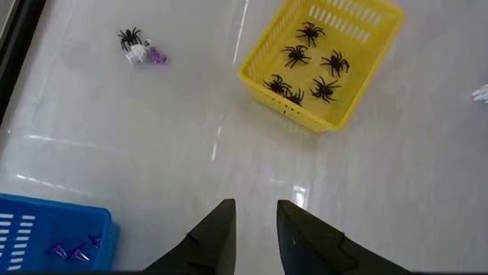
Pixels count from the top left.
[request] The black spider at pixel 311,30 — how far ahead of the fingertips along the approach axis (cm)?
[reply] 27.6 cm
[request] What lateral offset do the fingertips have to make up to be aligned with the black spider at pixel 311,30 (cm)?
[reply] 8.5 cm to the right
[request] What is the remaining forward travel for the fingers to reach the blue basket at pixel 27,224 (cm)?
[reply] 15.0 cm
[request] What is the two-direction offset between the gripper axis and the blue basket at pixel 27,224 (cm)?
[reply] 21.6 cm to the left; 10.1 cm down
